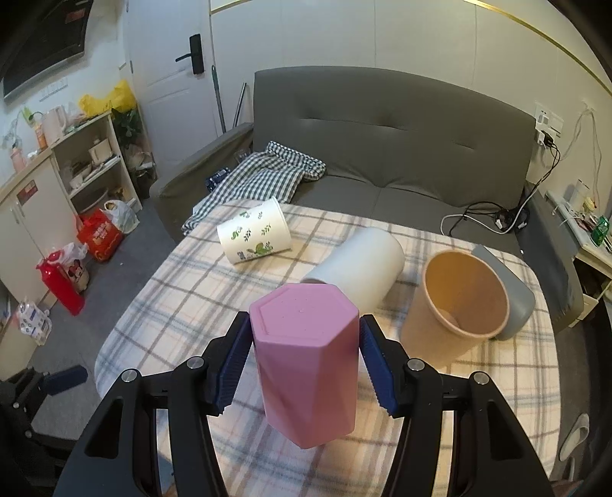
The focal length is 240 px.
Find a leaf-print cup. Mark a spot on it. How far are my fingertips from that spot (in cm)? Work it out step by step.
Where the fingertips would meet: pixel (307, 321), depth ≈ 12.9 cm
Leaf-print cup: pixel (258, 232), depth ≈ 26.5 cm
Ahead = object depth − fingertip depth = 26.5 − 12.9 = 13.6 cm
Right of the fingertips ≈ -5.6 cm
Down from the fingertips ≈ -6.5 cm
Total distance = √(ahead² + right² + down²) = √(13.6² + (-5.6)² + (-6.5)²) = 16.1 cm
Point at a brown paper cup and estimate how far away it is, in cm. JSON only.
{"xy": [459, 307], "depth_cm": 20.1}
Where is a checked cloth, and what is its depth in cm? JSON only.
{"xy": [190, 302], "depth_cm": 25.5}
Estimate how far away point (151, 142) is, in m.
1.40
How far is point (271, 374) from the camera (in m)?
0.10
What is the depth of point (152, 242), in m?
1.15
